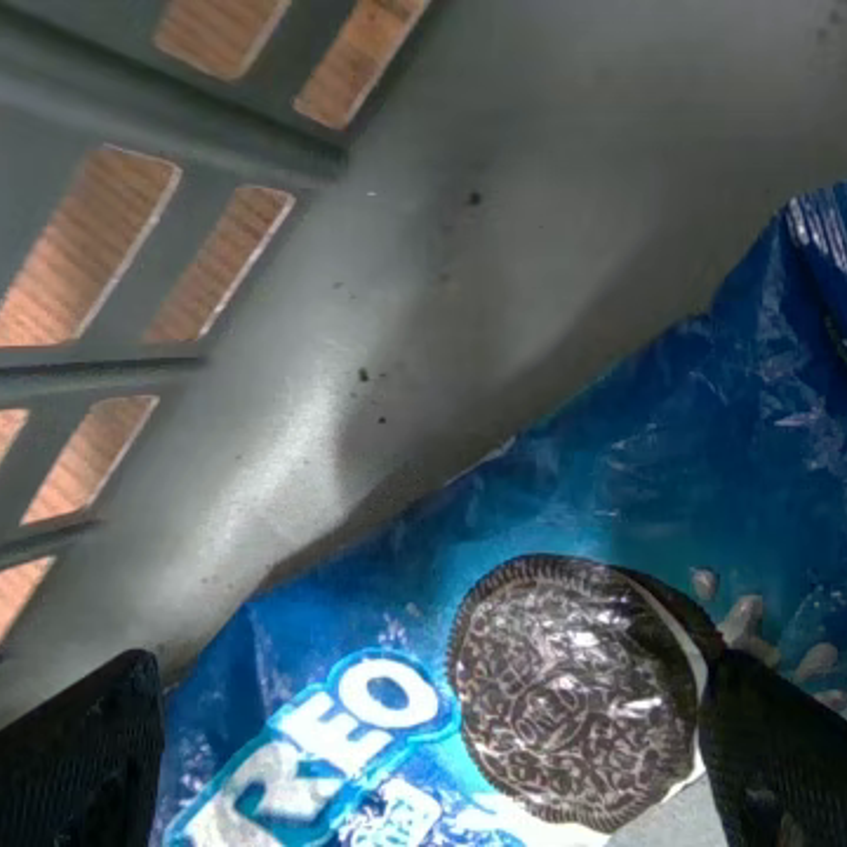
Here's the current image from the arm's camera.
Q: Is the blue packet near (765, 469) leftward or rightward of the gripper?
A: I'm going with right.
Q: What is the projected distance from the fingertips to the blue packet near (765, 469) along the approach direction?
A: The blue packet near (765, 469): 0.7 cm.
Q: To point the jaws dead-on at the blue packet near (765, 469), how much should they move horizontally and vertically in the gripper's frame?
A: It's 4.0 cm right and 2.9 cm up.
